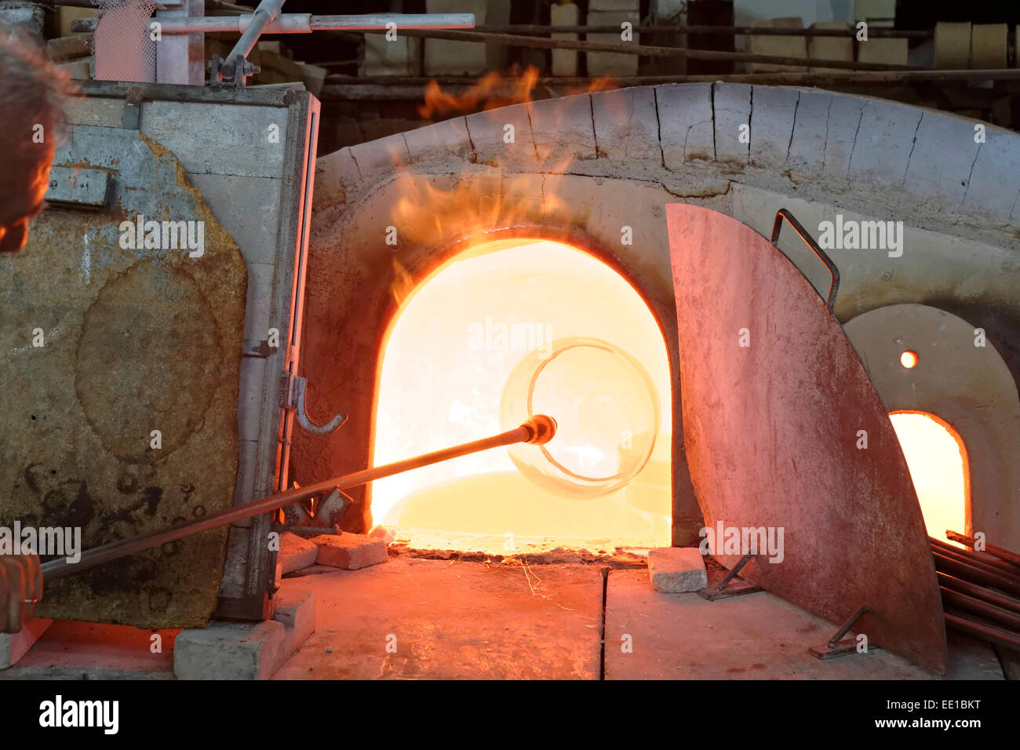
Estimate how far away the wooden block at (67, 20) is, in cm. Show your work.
Edge pixels: (55, 16), (97, 16)
Physical size ~ 32.0 cm
Size in the image = 97 - 55 = 42 px
Focal length ~ 920 px
Depth = focal length * physical size / size in the image = 920 * 32.0 / 42 = 701.0 cm
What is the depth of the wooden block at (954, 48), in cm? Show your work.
Edge pixels: (952, 22), (952, 69)
Physical size ~ 35.8 cm
Size in the image = 69 - 22 = 47 px
Depth = focal length * physical size / size in the image = 920 * 35.8 / 47 = 700.8 cm
